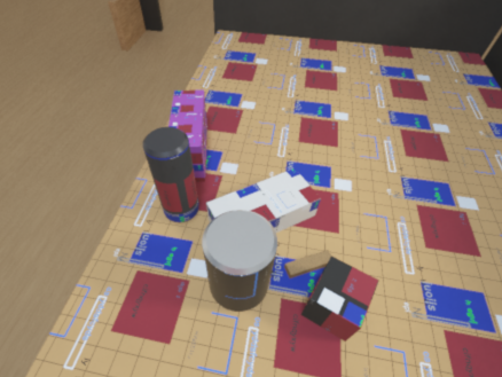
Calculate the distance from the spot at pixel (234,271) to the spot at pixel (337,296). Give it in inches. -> 5
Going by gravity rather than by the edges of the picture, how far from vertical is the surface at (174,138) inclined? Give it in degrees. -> 90
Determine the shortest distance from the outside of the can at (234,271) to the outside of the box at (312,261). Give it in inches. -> 1
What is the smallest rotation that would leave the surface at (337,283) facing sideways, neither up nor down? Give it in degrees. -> 90
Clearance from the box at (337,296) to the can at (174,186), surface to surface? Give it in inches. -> 8
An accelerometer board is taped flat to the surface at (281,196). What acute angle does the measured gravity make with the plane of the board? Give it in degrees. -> 90
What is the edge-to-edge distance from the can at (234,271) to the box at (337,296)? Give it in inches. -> 2
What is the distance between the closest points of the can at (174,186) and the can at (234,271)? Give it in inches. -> 3
